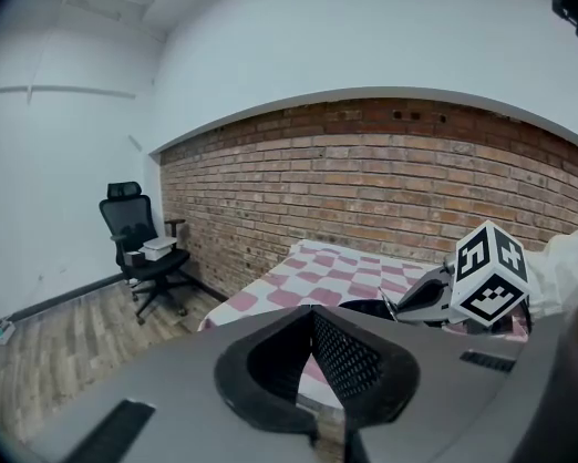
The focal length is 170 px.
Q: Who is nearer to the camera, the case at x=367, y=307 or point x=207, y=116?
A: The case at x=367, y=307.
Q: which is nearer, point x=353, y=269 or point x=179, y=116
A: Point x=353, y=269.
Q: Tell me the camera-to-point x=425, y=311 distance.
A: 17.9 cm.
